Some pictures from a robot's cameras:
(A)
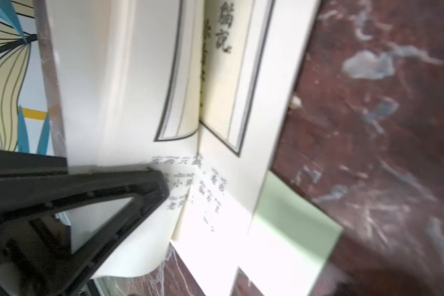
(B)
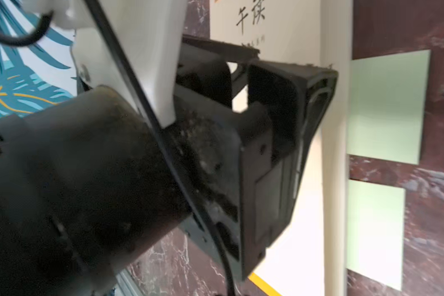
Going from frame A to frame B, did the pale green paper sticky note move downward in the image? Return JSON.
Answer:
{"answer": "no"}
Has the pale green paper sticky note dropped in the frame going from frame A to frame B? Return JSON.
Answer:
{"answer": "no"}
